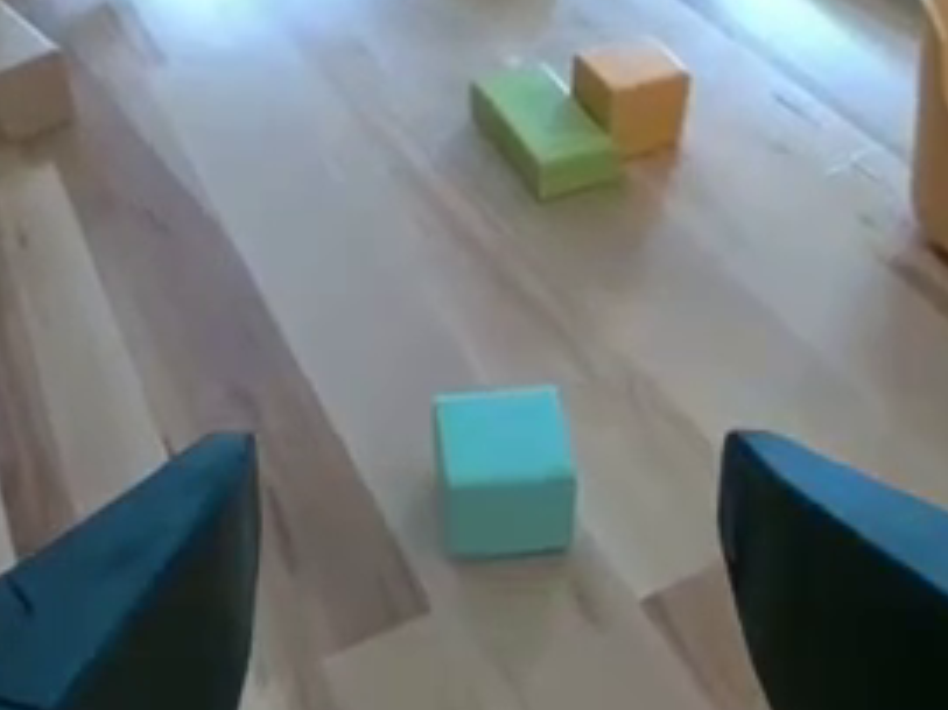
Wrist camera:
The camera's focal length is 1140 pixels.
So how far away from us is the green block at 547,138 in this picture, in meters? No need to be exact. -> 0.38 meters
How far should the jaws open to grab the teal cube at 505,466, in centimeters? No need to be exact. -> 3 centimeters
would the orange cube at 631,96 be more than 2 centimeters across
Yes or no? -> yes
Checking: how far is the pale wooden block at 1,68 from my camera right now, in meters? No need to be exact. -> 0.41 meters
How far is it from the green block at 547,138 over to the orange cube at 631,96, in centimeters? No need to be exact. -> 3 centimeters
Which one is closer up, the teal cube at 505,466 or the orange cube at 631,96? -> the teal cube
